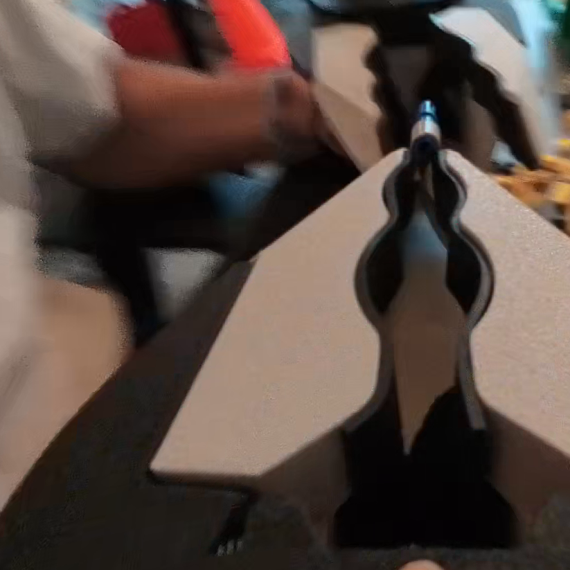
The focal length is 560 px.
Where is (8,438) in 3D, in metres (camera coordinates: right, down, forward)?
(-0.116, 0.065, 0.303)

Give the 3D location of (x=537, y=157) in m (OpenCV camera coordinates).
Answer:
(0.078, -0.039, 0.157)

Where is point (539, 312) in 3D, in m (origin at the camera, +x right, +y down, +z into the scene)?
(0.038, 0.004, 0.079)

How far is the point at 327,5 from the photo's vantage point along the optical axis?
9.18 inches

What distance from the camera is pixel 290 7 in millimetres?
3287

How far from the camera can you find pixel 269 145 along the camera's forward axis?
0.39 metres

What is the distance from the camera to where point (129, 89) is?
41.5 cm

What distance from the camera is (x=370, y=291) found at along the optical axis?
9.5 centimetres

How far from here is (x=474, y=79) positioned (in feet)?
0.61

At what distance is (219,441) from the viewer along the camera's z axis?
0.243 feet

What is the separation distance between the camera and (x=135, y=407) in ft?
0.27

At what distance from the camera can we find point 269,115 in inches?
14.86

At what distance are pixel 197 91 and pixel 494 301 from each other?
0.36 metres
